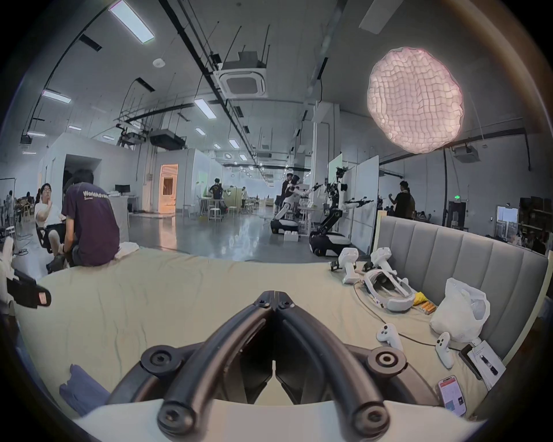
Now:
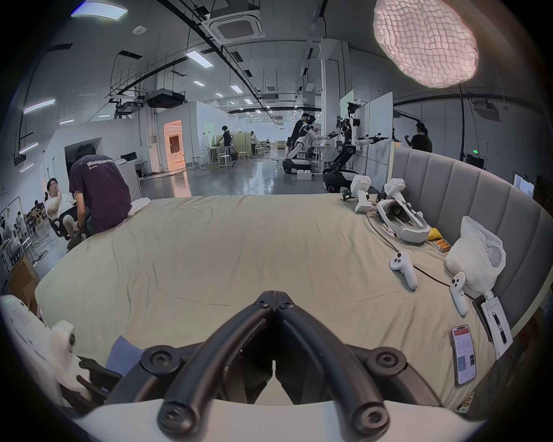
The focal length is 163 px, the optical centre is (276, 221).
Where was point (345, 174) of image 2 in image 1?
[331, 237]
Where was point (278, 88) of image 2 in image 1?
[272, 147]
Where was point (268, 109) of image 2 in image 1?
[260, 166]
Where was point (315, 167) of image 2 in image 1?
[302, 228]
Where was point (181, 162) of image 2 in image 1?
[172, 206]
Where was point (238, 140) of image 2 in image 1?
[229, 195]
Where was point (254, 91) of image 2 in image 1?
[250, 147]
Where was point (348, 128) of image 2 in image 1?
[336, 193]
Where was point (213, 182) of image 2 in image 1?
[200, 233]
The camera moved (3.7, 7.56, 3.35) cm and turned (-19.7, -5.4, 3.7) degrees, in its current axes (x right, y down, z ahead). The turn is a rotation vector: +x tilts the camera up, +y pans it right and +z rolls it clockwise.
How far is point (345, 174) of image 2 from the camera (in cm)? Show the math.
Match in image 1: (331, 237)
Lens distortion: too large to triangulate
Depth ≈ 239.2 cm
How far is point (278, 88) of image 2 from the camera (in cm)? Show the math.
Match in image 1: (272, 147)
Lens distortion: too large to triangulate
Depth ≈ 575.7 cm
